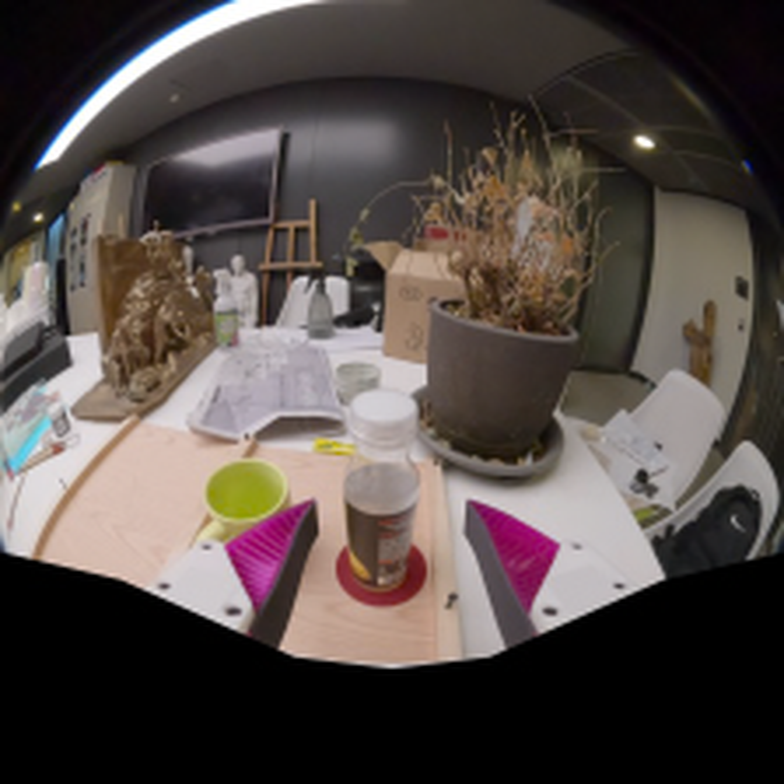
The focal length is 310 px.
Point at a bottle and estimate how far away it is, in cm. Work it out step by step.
Position in the image: (383, 484)
Edge pixels: (344, 490), (418, 490)
Apparent size = 418 - 344 = 74 px
True size ~ 4.7 cm
Distance = focal length * true size / apparent size = 310 * 4.7 / 74 = 19.7 cm
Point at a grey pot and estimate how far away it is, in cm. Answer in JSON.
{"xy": [491, 393], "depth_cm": 36.7}
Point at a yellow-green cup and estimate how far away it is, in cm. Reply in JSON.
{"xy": [243, 495], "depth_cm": 26.6}
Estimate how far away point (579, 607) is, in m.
0.06
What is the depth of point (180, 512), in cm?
28.3
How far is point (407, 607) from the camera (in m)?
0.23
